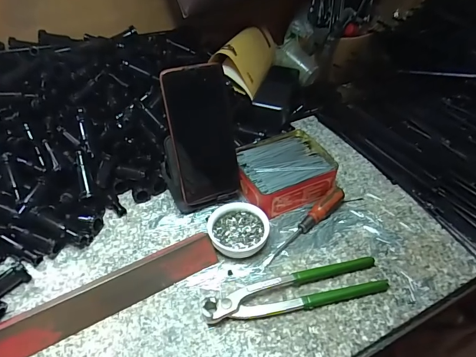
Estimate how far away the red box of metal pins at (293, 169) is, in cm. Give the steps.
Edge pixels: (242, 193), (337, 163)
Actual size ≈ 13.9 cm
Size in the image = √((337 − 242)² + (193 − 163)²) = 100 px
Focal length ≈ 360 px
Distance = focal length × actual size ÷ size in the image = 360 × 13.9 ÷ 100 = 50.0 cm
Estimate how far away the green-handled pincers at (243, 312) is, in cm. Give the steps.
Edge pixels: (206, 321), (386, 280)
Actual size ≈ 19.8 cm
Size in the image = √((386 − 206)² + (321 − 280)²) = 185 px
Distance = focal length × actual size ÷ size in the image = 360 × 19.8 ÷ 185 = 38.5 cm
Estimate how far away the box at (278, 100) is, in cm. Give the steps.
Edge pixels: (286, 67), (265, 134)
Actual size ≈ 11.6 cm
Size in the image = √((286 − 265)² + (134 − 67)²) = 70 px
Distance = focal length × actual size ÷ size in the image = 360 × 11.6 ÷ 70 = 59.7 cm
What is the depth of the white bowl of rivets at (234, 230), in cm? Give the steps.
Edge pixels: (206, 230), (270, 230)
Actual size ≈ 7.7 cm
Size in the image = 270 − 206 = 64 px
Distance = focal length × actual size ÷ size in the image = 360 × 7.7 ÷ 64 = 43.3 cm
